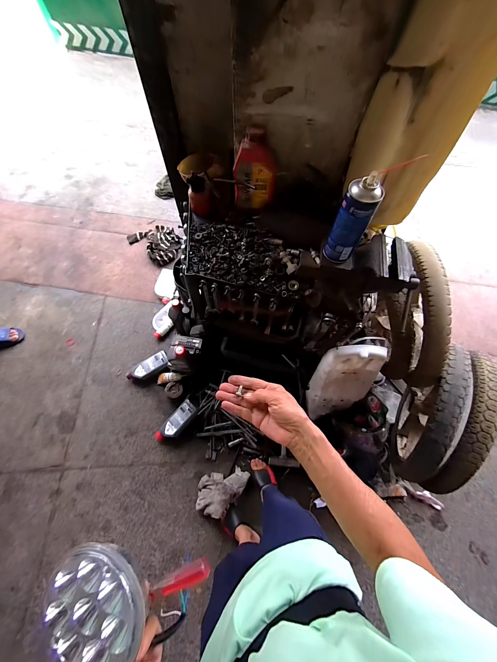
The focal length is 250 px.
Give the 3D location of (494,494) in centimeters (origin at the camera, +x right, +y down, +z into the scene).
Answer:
(117.2, 77.9, 119.1)

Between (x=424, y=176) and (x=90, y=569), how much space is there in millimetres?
865

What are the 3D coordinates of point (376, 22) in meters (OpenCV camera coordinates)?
(0.236, -0.567, 0.459)

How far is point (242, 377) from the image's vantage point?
0.427 meters

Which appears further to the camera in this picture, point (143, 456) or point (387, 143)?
point (143, 456)

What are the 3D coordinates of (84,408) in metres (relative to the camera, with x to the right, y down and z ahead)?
(-0.833, 0.396, 1.267)

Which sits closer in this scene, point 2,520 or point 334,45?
point 334,45

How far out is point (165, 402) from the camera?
127.5cm

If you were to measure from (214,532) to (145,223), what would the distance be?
1945mm

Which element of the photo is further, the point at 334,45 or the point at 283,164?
the point at 283,164

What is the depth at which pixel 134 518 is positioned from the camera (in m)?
1.088

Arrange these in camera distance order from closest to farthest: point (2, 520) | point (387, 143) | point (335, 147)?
point (387, 143) → point (335, 147) → point (2, 520)

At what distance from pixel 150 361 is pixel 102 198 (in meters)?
1.512

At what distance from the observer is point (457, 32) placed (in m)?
0.388

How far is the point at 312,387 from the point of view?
3.352ft

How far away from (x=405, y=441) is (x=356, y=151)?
115.6cm

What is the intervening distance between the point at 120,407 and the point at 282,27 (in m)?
1.470

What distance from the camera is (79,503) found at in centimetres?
110.1

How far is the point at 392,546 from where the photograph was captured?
30.1 centimetres

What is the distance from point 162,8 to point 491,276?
223.9 cm

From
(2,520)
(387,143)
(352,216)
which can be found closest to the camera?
(352,216)

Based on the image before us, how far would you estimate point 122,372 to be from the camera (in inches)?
53.52

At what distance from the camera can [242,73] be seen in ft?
1.813
